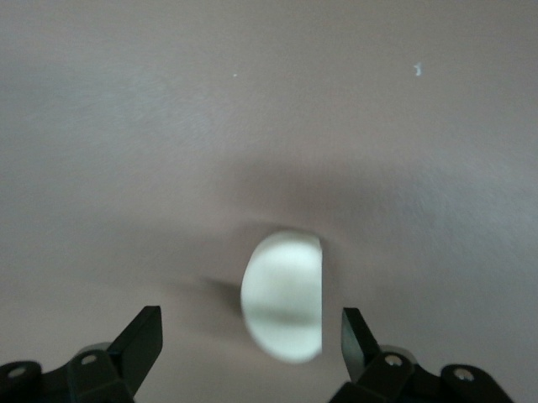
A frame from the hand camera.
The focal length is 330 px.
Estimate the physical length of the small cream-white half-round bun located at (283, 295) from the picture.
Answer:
Around 2.8 inches, longest side.
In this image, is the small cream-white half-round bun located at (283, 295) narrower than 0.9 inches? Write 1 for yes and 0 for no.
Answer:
0
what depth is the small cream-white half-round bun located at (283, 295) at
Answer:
Depth: 6.6 inches.
